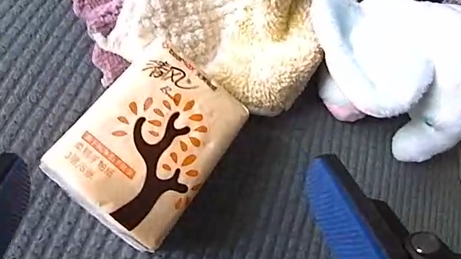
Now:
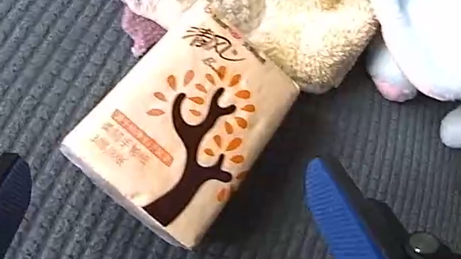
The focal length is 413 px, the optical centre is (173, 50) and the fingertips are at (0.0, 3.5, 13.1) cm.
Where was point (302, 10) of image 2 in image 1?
[254, 42]
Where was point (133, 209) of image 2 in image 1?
[103, 217]
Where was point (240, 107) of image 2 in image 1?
[193, 128]
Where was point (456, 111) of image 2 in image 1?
[405, 127]
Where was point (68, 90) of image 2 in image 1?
[46, 117]
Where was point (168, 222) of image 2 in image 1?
[132, 228]
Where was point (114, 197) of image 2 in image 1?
[86, 208]
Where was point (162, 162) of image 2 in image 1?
[126, 175]
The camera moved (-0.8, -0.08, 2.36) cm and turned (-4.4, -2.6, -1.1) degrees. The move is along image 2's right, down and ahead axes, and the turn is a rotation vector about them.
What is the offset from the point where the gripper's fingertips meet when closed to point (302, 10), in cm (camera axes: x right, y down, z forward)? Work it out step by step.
Same point in image 1: (254, 42)
Lens distortion: too large to triangulate
Estimated depth ≈ 18.2 cm
Right of the camera ≈ 5.9 cm
Down from the camera ≈ -1.8 cm
Offset = (right, down, depth) - fingertips = (5.9, -1.8, 18.2) - (0.0, 3.5, 13.1) = (5.9, -5.3, 5.1) cm
If I closed now, would that point be between the fingertips? no
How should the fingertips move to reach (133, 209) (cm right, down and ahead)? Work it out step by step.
Same point in image 1: (103, 217)
Lens distortion: too large to triangulate
Estimated depth ≈ 12.5 cm
Right of the camera ≈ -1.3 cm
Down from the camera ≈ 5.1 cm
Offset = (right, down, depth) - fingertips = (-1.3, 5.1, 12.5) - (0.0, 3.5, 13.1) = (-1.3, 1.6, -0.6) cm
If I closed now, would that point be between the fingertips? maybe
